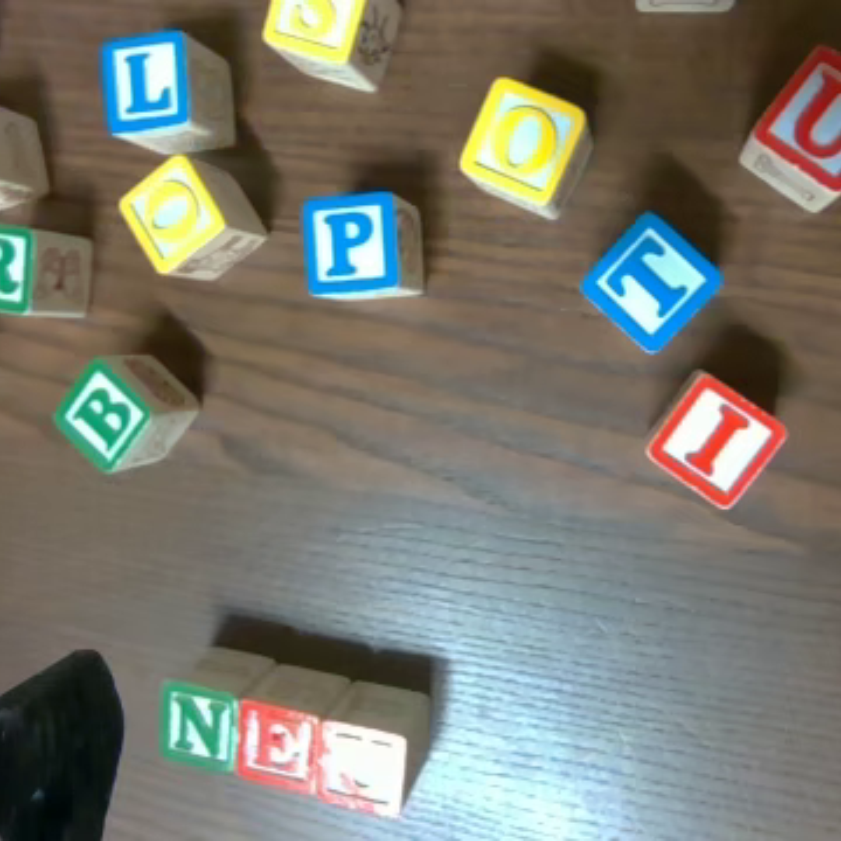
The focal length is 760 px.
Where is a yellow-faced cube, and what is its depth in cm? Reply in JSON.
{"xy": [524, 160], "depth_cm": 22.1}
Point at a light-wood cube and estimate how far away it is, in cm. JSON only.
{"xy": [332, 36], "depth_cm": 23.0}
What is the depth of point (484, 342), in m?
0.26
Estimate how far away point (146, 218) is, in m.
0.25
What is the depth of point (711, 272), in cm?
21.3
